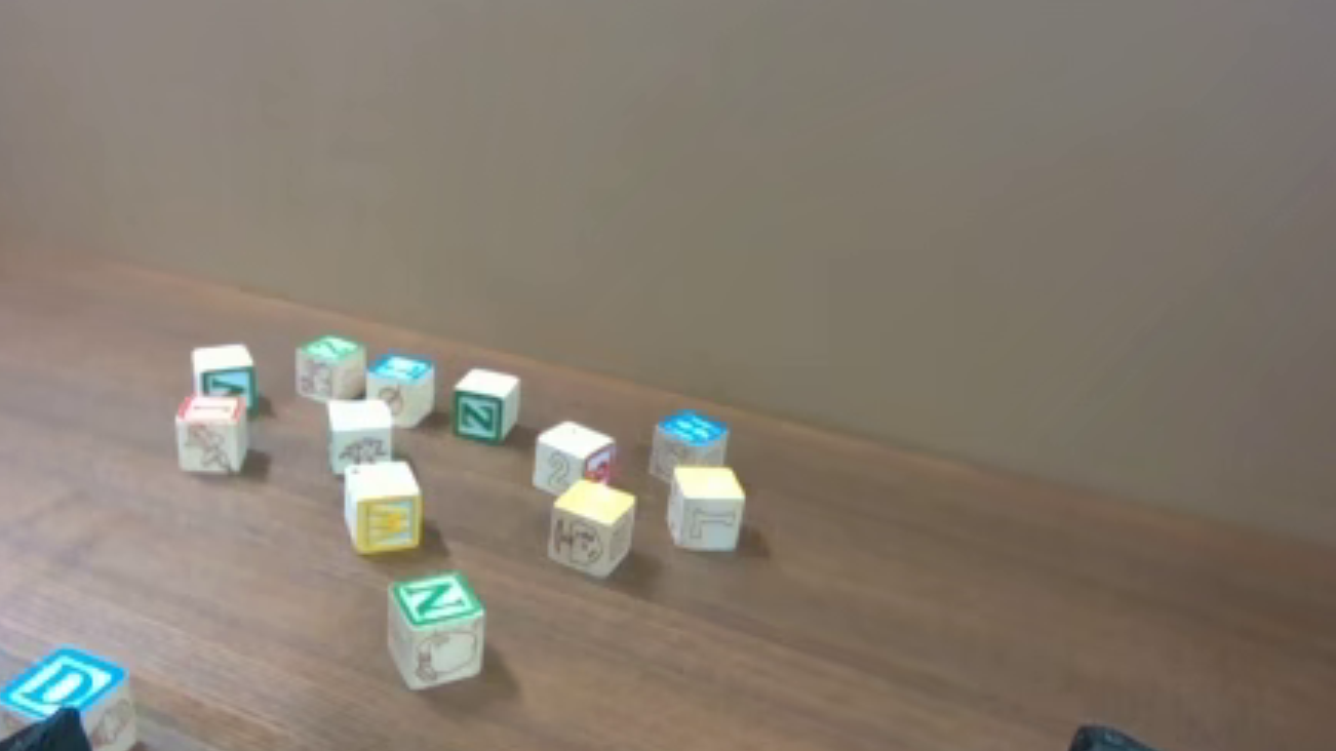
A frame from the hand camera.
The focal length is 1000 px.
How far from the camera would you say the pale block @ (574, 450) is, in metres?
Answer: 0.510 m
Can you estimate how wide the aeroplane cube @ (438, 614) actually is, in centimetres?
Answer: 3.5 cm
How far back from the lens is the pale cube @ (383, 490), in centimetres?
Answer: 45.2 cm
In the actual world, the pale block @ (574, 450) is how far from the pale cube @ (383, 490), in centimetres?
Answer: 10.5 cm
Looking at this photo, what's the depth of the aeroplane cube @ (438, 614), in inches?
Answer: 14.7 in
